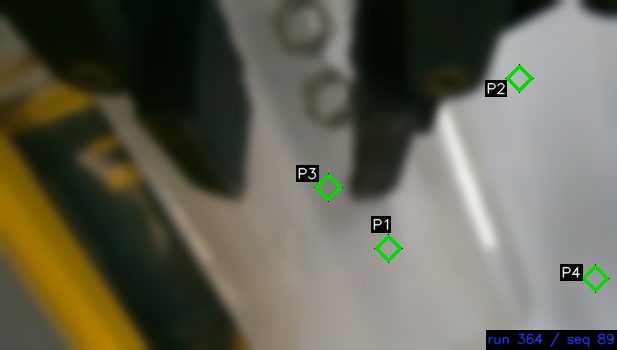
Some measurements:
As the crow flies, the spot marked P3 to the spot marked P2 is 100 mm.
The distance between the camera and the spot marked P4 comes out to 247 mm.
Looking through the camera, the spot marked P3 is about 232 mm away.
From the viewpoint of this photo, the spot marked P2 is 218 mm away.
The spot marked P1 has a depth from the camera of 240 mm.
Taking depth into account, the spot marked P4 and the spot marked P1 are 114 mm apart.
